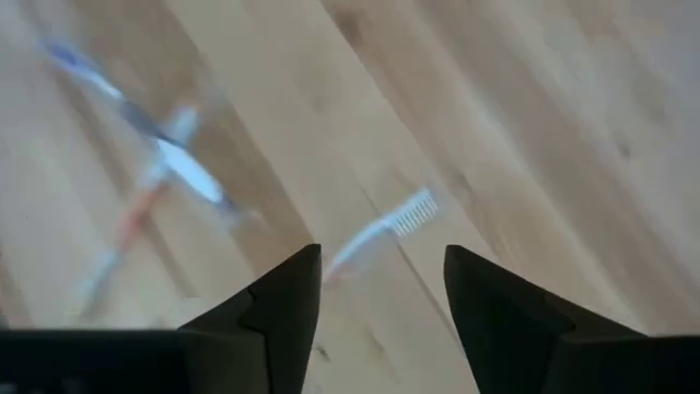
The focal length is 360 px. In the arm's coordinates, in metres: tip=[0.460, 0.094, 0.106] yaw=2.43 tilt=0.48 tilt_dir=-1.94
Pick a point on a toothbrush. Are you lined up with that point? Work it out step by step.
Toothbrush: at (417, 211)
Spot straight below the gripper: (400, 244)
Error right in the image: about 0.011 m
Error up in the image: about 0.020 m
Image right, in the arm's axes = (cos(yaw), sin(yaw)) = (cos(2.43), sin(2.43)) = (-0.757, 0.653)
Image up, in the arm's axes = (-sin(yaw), cos(yaw)) = (-0.653, -0.757)
Move = error right * image right + error up * image up = 0.011 * (-0.757, 0.653) + 0.020 * (-0.653, -0.757) = (-0.021, -0.008) m
Goal = tip + move = (0.460, 0.094) + (-0.021, -0.008) = (0.439, 0.086) m
Distance to move = sqrt((-0.021)^2 + (-0.008)^2) = 0.022 m
Lined up (within 0.02 m)? 0.022 >= 0.02, so no
